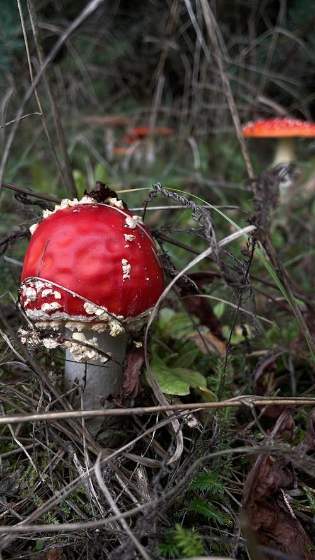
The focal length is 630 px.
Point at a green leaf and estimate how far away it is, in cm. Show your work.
Position in the image: (174, 378)
Opposite edges: (147, 372), (205, 385)
Size in pixels = √((205 - 147)² + (385 - 372)²) = 59 px
True size ≈ 3.0 cm
Depth = focal length · true size / size in pixels = 630 · 3.0 / 59 = 32.0 cm
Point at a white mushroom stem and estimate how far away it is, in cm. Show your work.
Position in the image: (96, 369)
Opposite edges: (79, 407), (110, 335)
Size in pixels = √((110 - 79)² + (407 - 335)²) = 78 px
True size ≈ 4.1 cm
Depth = focal length · true size / size in pixels = 630 · 4.1 / 78 = 33.1 cm
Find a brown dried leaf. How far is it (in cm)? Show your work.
Position in the image: (129, 378)
Opposite edges: (116, 404), (143, 349)
Size in pixels = √((143 - 116)² + (404 - 349)²) = 61 px
True size ≈ 3.0 cm
Depth = focal length · true size / size in pixels = 630 · 3.0 / 61 = 31.0 cm
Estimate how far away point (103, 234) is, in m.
0.294
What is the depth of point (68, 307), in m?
0.287
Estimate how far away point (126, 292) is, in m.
0.292
